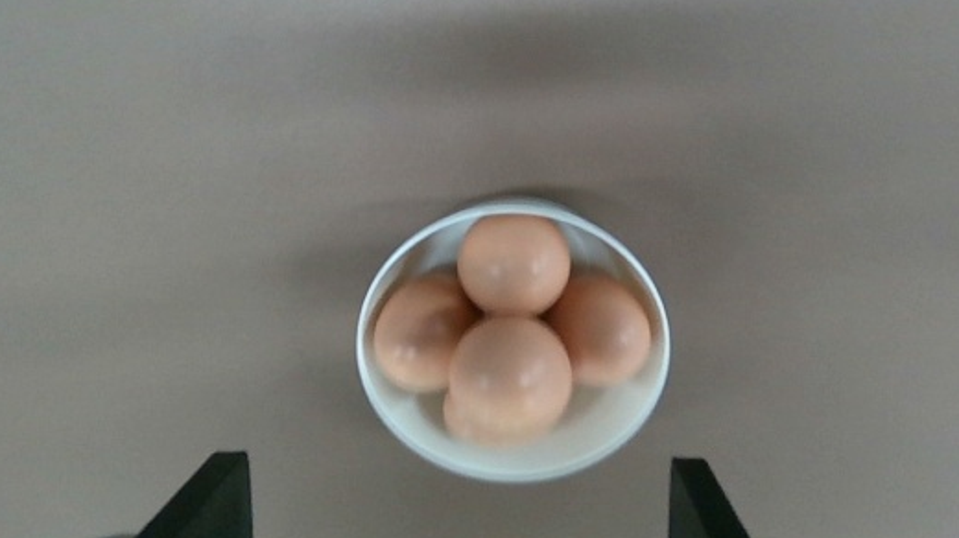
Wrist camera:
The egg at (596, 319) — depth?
Approximately 10.6 inches.
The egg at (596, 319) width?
Approximately 1.3 inches.
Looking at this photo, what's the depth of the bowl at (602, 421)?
Approximately 11.6 inches.
